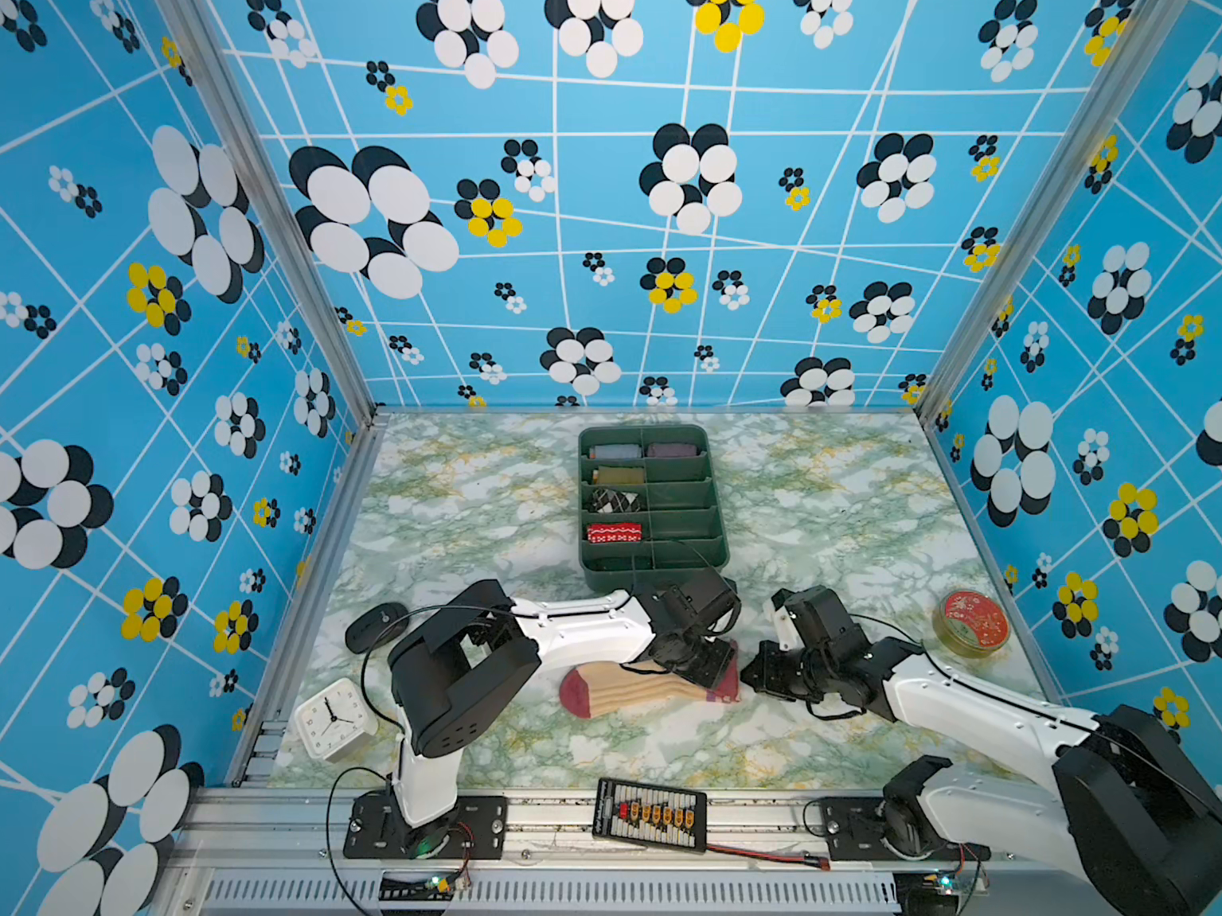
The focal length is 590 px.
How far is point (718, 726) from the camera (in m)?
0.84
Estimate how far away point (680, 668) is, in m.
0.76
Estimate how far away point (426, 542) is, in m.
1.03
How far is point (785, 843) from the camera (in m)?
0.74
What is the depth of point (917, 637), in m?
0.92
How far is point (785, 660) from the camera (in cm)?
77.4
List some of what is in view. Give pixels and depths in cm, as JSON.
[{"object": "red green tape roll", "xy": [976, 618], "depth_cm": 89.5}, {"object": "red black wire", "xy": [724, 850], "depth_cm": 73.0}]
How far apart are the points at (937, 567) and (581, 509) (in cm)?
61.1
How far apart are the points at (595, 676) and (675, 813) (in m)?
0.21
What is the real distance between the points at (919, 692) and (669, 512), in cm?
48.3
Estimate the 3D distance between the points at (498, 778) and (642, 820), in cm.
19.9
